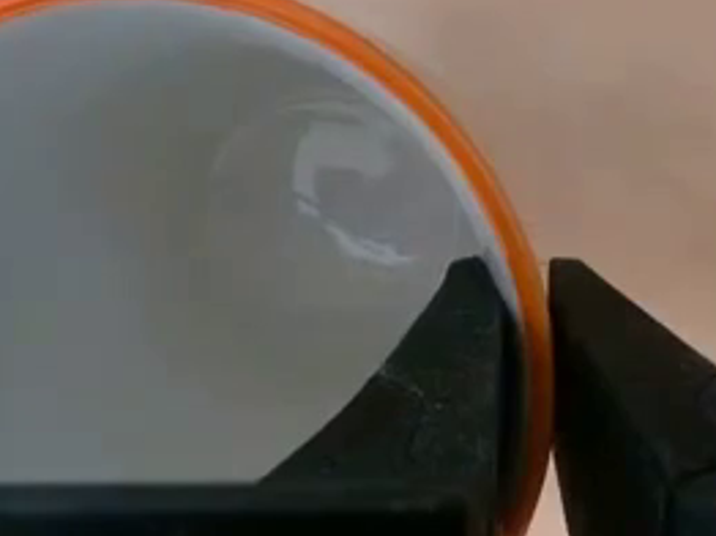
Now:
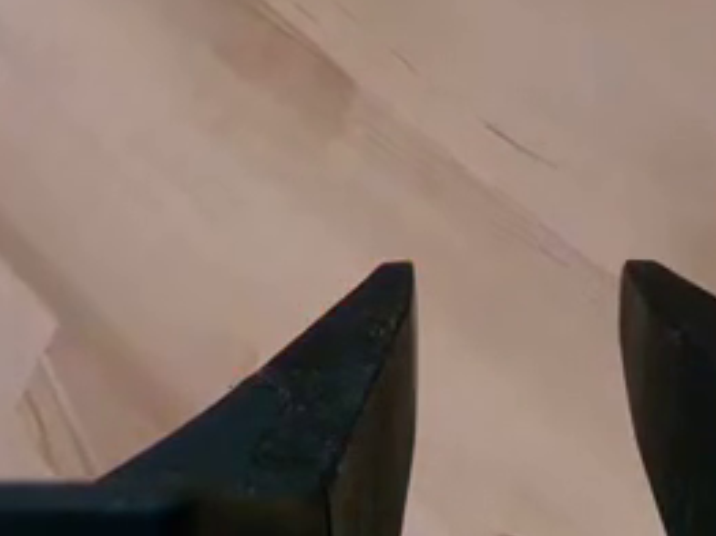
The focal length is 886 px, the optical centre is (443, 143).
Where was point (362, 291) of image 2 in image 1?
on the gripper
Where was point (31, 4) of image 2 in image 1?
hidden
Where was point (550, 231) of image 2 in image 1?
hidden
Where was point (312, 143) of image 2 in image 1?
hidden
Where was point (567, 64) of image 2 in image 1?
[589, 172]
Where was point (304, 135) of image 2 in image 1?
hidden
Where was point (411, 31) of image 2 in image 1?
hidden
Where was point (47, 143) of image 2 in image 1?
hidden
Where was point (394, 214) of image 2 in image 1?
hidden
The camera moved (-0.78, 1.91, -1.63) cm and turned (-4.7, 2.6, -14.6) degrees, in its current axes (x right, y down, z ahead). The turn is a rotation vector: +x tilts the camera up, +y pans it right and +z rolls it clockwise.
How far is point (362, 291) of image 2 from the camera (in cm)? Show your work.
In image 1: it moves with the camera, so can't triangulate
Depth ≈ 9.4 cm
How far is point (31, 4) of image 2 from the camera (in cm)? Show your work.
In image 1: hidden, so can't triangulate
Depth ≈ 33.9 cm
